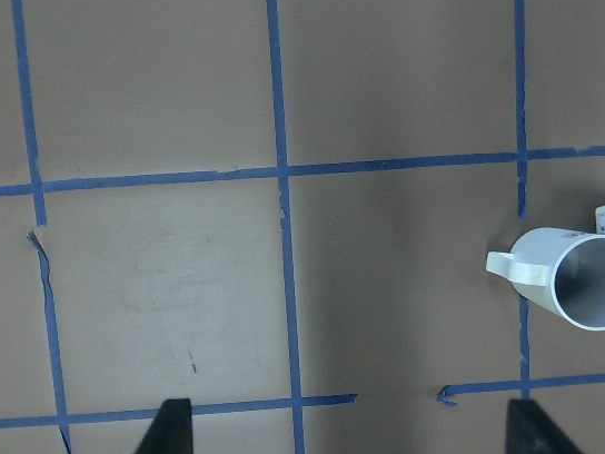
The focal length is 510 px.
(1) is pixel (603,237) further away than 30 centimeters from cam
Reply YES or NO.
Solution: YES
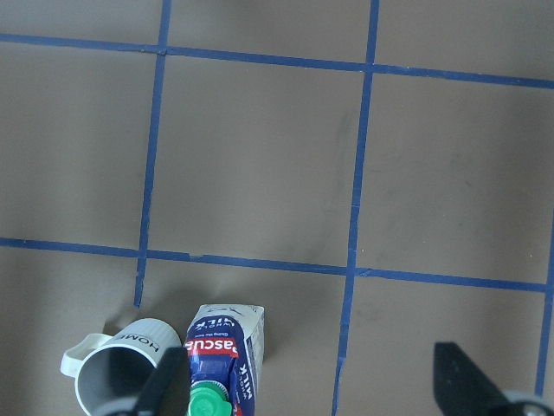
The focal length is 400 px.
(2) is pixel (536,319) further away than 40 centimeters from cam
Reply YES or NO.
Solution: YES
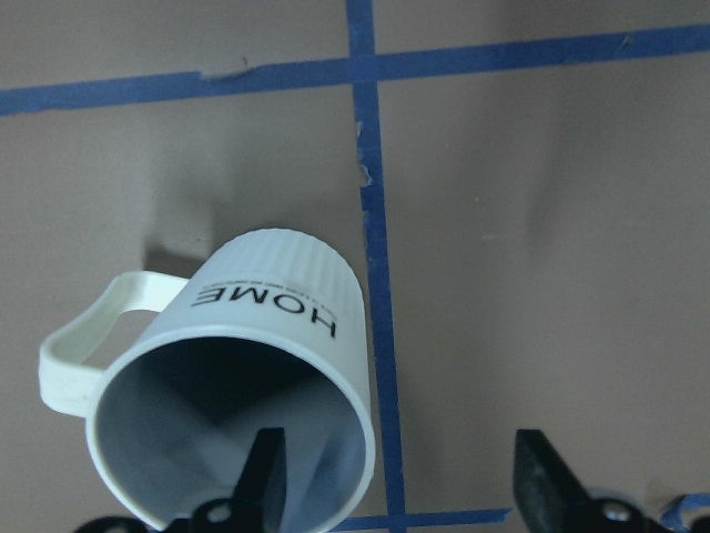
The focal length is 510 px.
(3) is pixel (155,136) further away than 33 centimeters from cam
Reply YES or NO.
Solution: NO
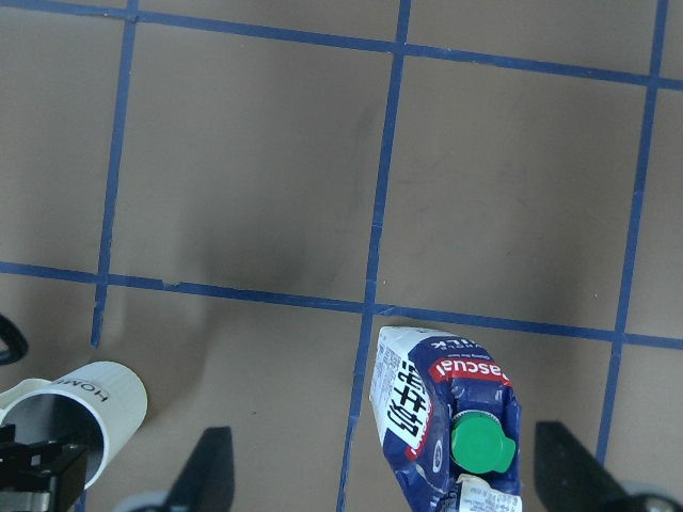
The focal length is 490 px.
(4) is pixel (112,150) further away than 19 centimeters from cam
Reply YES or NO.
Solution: YES
